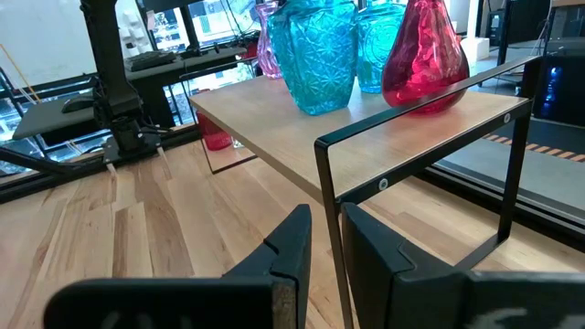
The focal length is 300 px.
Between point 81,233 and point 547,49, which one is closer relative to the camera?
point 81,233

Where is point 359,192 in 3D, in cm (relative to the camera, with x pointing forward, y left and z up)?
(16.9, -3.5, -1.6)

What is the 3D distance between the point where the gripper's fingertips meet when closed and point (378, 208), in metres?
0.291

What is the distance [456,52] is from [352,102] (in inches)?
4.23

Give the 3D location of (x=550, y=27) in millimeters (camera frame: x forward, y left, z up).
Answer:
(2267, -1942, 1056)

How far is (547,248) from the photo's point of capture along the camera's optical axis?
284 millimetres

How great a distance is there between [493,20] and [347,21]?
4.352 metres

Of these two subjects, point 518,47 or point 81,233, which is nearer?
point 81,233

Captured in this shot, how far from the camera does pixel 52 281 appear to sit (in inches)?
14.22

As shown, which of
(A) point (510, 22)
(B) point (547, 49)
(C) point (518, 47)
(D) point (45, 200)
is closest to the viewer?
(D) point (45, 200)

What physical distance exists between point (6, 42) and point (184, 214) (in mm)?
3125

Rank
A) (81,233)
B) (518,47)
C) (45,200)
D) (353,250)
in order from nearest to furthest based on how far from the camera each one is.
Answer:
(353,250)
(81,233)
(45,200)
(518,47)

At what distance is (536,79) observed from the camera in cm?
22.9

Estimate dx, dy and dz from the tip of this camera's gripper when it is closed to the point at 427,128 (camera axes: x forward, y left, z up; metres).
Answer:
(0.113, -0.086, 0.046)

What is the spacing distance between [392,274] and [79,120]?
1128 mm

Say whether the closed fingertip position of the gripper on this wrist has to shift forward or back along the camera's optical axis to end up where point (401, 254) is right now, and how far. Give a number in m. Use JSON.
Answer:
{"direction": "back", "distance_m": 0.043}

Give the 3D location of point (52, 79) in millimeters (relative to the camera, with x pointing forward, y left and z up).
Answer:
(2626, 2203, 767)

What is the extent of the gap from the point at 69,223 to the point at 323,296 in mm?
444

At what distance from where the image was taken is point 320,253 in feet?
1.081

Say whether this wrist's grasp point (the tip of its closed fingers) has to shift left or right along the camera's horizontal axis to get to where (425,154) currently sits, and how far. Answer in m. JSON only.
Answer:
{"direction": "right", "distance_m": 0.072}

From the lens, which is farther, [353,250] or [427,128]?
[427,128]

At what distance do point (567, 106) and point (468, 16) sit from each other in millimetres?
2591

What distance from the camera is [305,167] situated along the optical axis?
7.95 inches

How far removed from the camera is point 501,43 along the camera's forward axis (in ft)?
10.843

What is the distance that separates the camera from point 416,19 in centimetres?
22.6

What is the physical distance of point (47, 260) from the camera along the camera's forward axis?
0.399 metres

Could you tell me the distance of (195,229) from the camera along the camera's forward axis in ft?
1.340
